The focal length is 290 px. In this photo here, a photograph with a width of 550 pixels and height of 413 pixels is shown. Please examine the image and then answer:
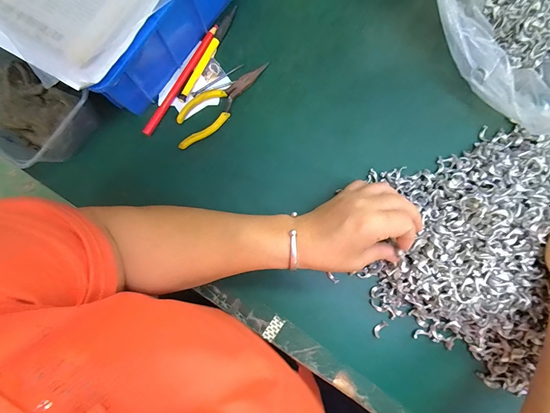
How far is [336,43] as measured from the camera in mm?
366

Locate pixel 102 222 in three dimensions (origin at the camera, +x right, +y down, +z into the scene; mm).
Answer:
(-156, 14, 266)

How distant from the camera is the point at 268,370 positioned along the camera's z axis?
246mm

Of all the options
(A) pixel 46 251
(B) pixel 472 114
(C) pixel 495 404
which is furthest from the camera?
(B) pixel 472 114

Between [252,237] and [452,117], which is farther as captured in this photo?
[452,117]

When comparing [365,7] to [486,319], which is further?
[365,7]

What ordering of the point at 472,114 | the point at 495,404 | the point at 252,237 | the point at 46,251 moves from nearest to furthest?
the point at 46,251 < the point at 252,237 < the point at 495,404 < the point at 472,114

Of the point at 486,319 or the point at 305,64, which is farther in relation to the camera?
the point at 305,64

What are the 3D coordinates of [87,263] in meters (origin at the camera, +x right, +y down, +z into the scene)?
(-0.134, 0.041, 0.210)

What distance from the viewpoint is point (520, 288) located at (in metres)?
0.298

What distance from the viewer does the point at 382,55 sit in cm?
36.7

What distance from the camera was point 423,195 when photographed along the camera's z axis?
32.6cm

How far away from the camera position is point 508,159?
0.308 metres

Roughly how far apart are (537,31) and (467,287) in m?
0.297

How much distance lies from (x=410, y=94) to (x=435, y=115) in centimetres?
3.9

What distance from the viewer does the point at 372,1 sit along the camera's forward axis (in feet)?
1.226

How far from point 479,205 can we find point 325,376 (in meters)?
0.238

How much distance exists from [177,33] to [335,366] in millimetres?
399

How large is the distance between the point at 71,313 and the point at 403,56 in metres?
0.423

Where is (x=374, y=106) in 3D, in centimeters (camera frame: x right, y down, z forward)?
(12.4, -12.4, 36.3)

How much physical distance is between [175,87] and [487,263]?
397mm

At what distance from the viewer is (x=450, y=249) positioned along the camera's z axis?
308 millimetres

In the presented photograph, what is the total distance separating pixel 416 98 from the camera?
36.2cm
